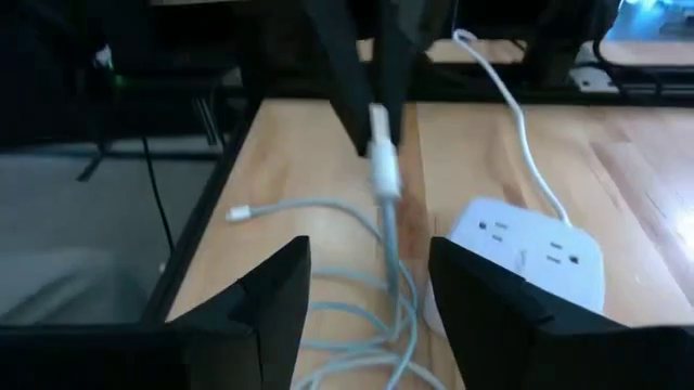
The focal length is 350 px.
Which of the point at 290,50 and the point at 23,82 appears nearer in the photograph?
the point at 290,50

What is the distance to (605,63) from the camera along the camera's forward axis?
445 millimetres

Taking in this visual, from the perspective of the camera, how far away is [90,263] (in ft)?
2.20

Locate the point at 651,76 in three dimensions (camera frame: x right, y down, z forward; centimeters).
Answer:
(38.8, -14.7, 44.2)

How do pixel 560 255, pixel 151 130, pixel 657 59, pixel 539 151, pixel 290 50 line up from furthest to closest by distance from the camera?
pixel 151 130 > pixel 657 59 > pixel 539 151 > pixel 560 255 > pixel 290 50

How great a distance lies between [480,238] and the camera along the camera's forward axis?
0.25m

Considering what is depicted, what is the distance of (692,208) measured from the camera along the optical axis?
0.32 metres

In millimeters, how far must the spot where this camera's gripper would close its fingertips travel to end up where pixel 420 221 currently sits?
217

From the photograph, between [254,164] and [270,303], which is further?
[254,164]

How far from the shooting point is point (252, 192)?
0.35 m

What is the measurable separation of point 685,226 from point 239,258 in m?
0.39

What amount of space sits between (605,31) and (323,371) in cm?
43.9

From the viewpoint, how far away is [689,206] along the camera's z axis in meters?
0.32

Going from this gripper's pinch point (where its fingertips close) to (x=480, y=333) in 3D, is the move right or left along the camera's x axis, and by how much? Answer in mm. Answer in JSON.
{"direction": "right", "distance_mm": 19}

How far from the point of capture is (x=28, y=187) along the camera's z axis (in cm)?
157.4

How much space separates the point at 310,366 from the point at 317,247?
97 millimetres

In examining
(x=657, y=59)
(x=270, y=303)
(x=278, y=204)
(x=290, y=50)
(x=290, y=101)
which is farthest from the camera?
(x=657, y=59)

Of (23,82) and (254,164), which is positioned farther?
(23,82)

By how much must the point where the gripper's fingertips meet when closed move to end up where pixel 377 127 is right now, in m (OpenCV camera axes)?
(0.000, -0.040, 0.007)

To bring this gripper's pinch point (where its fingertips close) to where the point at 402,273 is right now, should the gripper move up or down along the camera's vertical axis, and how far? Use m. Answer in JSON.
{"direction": "down", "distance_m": 0.047}

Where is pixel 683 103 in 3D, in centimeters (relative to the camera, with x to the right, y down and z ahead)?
(40.8, -10.7, 42.1)

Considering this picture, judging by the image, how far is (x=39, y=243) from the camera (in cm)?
135.5

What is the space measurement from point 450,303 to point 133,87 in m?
0.53

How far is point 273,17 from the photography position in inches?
5.60

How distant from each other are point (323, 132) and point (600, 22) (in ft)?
1.03

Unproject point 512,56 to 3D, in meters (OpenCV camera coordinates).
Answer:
(0.244, -0.197, 0.511)

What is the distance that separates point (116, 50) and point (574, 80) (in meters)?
0.61
